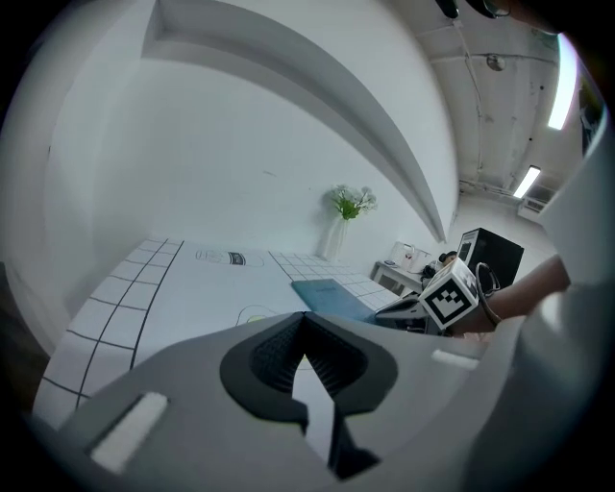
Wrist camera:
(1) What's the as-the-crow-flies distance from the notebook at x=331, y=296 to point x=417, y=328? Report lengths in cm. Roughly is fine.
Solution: My estimate is 20 cm.
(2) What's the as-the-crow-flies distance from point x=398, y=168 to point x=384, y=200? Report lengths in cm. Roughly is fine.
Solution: My estimate is 27 cm.
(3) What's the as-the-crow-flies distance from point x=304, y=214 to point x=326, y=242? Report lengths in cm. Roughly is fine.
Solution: My estimate is 19 cm.
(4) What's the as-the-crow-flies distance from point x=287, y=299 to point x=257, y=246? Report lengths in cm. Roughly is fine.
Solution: My estimate is 29 cm.
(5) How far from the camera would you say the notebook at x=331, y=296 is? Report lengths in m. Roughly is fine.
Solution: Somewhere near 0.34 m.
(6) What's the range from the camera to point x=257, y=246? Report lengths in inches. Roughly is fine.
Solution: I'd estimate 20 in.
